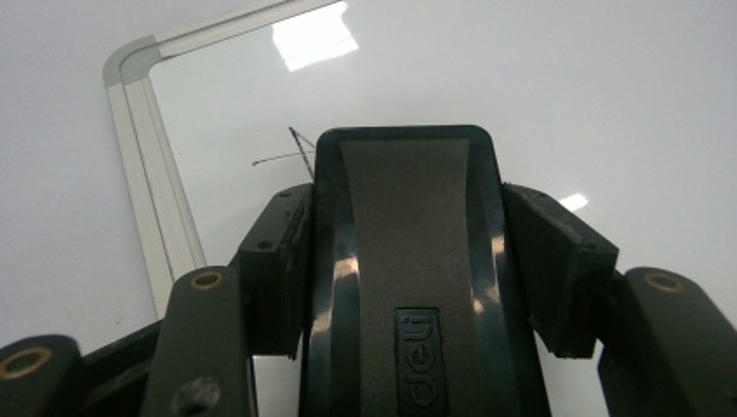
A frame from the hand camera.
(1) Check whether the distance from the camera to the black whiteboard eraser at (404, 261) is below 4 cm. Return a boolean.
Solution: false
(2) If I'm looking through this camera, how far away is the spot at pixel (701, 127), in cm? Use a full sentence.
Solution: The spot at pixel (701, 127) is at a depth of 14.6 cm.
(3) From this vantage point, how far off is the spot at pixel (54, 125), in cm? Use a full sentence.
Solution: From where the picture was taken, the spot at pixel (54, 125) is about 16.0 cm away.
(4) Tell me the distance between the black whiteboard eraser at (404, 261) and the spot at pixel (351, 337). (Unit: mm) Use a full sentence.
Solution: Between the black whiteboard eraser at (404, 261) and the spot at pixel (351, 337), the distance is 19 mm.
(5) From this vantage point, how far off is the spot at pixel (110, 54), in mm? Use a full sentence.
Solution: The spot at pixel (110, 54) lies at roughly 182 mm from the camera.
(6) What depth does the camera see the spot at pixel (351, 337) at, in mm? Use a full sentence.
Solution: The spot at pixel (351, 337) appears at a camera distance of 74 mm.
